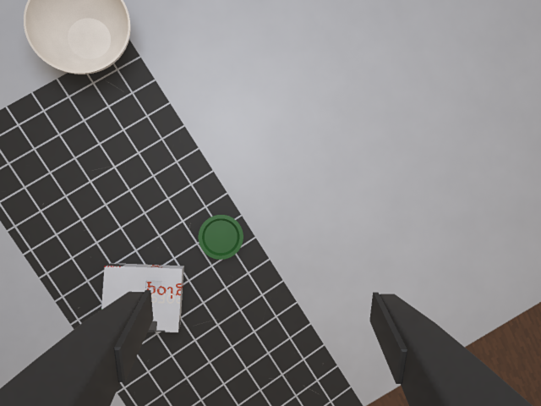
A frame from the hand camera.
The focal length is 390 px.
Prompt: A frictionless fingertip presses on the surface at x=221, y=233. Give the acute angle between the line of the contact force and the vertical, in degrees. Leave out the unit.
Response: 0

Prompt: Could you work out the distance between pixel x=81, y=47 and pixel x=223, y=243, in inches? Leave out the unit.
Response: 10.6

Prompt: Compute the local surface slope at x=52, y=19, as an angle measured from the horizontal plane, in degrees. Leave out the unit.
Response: 46

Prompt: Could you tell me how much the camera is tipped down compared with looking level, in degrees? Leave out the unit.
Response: 82

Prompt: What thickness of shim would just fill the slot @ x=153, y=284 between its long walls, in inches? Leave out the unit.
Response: 0.3

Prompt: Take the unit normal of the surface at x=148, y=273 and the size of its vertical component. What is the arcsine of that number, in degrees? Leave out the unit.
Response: 90

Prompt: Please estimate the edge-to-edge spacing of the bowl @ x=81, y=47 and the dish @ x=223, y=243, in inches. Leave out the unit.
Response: 7.5

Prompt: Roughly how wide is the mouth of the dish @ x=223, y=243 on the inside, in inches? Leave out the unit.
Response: 1.7

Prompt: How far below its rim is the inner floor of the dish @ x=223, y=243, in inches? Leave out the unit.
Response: 0.2

